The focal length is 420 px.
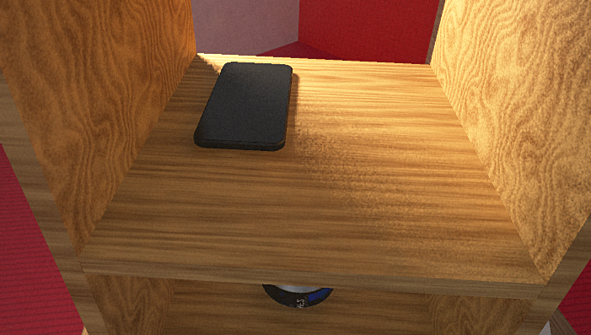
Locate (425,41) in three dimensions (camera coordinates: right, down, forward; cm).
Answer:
(84.1, -81.5, 272.9)

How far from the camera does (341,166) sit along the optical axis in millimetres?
330

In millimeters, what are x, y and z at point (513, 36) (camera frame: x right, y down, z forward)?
(154, -93, 298)

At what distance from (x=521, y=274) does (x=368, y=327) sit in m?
0.217

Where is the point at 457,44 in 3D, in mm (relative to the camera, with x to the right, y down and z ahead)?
(156, -119, 406)

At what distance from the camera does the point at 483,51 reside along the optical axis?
0.346 m

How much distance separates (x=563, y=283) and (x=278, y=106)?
0.250 m

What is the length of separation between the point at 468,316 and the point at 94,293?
11.30 inches

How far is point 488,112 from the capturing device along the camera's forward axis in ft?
1.089

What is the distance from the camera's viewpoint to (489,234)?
0.278m

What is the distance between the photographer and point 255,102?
1.275 feet

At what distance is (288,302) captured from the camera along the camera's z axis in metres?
0.442

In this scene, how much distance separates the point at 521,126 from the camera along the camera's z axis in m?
0.282

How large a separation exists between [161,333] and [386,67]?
0.371 metres

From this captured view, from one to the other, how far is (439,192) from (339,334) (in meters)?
0.200

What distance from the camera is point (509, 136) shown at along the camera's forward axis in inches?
11.70

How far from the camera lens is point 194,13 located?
2.714 meters

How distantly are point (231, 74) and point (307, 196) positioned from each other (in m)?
0.191
